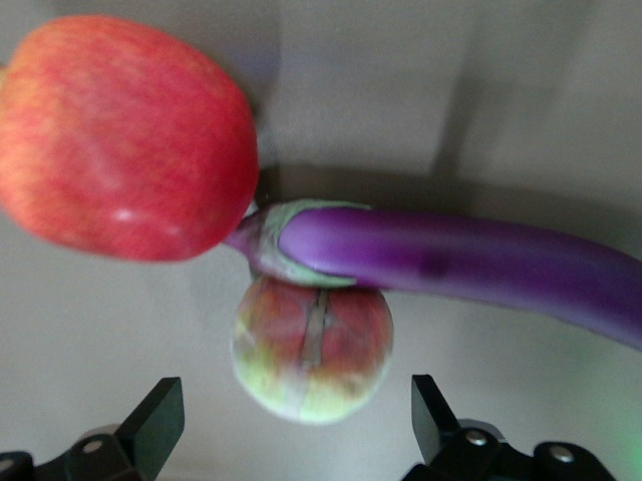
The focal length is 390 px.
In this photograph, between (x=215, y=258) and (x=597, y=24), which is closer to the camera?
(x=597, y=24)

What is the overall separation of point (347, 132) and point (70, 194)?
10.2 cm

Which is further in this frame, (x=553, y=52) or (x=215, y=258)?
(x=215, y=258)

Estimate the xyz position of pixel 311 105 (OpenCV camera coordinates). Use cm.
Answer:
(-0.5, -5.4, 15.2)

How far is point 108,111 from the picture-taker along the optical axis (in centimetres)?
9.3

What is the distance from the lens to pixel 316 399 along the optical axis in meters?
0.153

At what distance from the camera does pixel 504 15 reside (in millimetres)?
132

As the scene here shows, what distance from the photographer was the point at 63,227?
99mm

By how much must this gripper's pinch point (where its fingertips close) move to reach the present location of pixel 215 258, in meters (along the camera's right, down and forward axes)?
(-0.045, -0.052, 0.035)

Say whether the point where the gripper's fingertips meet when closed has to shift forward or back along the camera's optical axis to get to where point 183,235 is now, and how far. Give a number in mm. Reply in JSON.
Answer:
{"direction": "back", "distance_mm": 54}

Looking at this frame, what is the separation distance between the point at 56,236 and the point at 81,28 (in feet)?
0.172

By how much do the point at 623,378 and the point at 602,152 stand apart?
0.171 meters

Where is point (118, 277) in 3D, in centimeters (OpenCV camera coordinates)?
(-11.0, 1.9, 20.8)

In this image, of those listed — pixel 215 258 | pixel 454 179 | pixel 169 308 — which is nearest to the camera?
pixel 454 179

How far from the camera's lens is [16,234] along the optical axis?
0.629 ft

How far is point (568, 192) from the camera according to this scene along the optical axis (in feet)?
0.566

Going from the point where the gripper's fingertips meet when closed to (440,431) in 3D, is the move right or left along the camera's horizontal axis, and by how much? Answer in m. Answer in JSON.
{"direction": "right", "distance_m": 0.045}

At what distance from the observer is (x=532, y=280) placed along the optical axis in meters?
0.156

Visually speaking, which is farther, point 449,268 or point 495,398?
point 495,398

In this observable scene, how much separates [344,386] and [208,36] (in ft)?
0.463

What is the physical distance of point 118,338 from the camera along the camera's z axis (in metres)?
0.238

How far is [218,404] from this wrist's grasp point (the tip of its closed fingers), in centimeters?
14.4

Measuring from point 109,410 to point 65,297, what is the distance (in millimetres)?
119

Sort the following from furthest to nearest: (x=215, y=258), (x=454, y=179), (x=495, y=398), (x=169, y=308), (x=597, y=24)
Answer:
(x=495, y=398) > (x=169, y=308) > (x=215, y=258) > (x=454, y=179) > (x=597, y=24)

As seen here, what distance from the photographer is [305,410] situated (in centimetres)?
15.4

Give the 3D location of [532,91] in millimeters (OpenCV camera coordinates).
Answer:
(80, -58, 147)

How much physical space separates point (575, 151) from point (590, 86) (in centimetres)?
2.6
